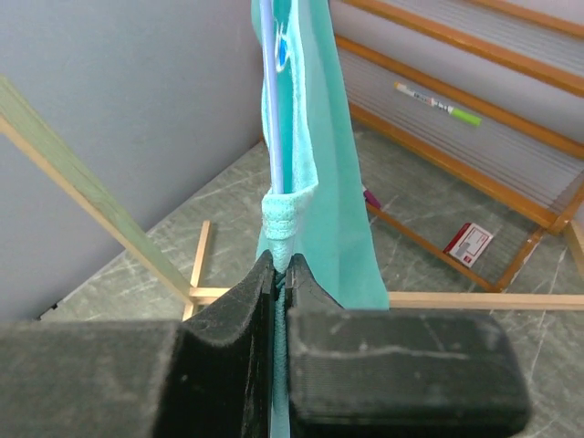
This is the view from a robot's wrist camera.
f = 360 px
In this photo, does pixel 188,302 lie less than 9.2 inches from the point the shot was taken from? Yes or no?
no
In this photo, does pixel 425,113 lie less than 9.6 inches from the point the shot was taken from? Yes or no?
no
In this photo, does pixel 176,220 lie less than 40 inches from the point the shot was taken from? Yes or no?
yes
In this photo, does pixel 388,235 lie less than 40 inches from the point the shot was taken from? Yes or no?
yes
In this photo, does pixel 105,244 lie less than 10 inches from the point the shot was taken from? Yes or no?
no
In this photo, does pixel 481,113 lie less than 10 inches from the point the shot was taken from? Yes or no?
no
